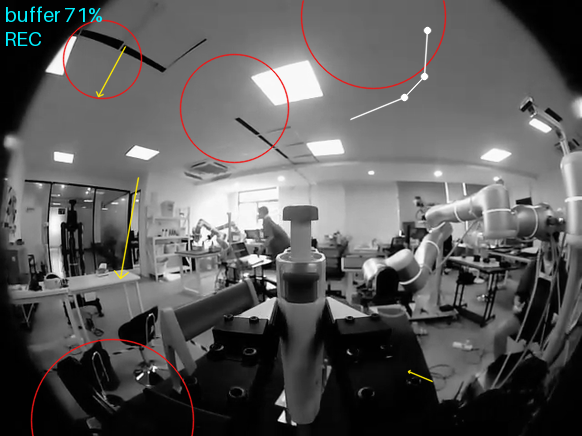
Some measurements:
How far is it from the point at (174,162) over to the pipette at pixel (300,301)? 15 ft.
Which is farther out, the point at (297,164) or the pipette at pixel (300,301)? The point at (297,164).
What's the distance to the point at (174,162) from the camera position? 11 ft.
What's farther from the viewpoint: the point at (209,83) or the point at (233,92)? The point at (233,92).
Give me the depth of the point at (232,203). 20 ft.
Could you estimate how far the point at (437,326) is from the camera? 5 ft.
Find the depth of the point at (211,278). 13 ft.
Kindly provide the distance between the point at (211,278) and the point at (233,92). 13 ft.
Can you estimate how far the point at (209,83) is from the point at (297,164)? 10 ft.
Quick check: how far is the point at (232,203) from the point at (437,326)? 21 ft.
